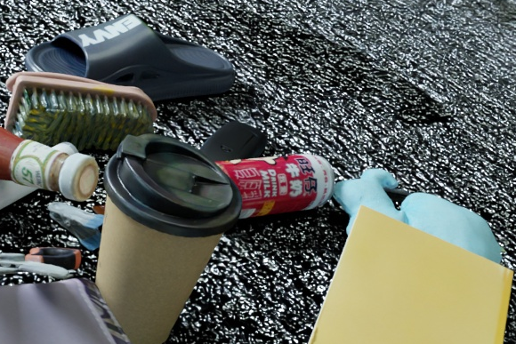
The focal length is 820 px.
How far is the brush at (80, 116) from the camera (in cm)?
77.3
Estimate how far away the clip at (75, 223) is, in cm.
66.7
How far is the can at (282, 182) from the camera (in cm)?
75.4
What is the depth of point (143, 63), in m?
0.853
